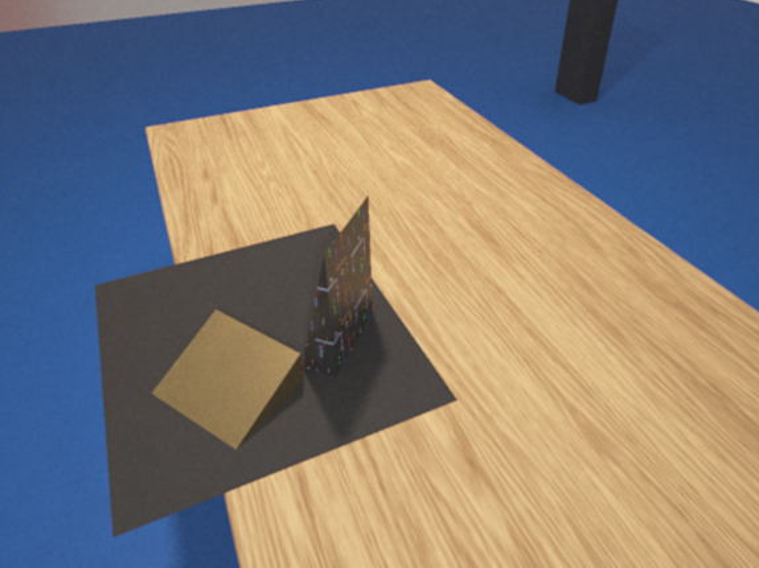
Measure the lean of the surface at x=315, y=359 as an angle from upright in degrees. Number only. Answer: 0
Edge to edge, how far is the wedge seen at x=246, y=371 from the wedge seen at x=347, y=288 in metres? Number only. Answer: 0.015
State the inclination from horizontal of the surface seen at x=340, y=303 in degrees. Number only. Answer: 90
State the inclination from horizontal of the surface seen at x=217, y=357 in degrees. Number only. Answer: 23
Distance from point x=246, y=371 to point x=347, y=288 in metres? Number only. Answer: 0.153
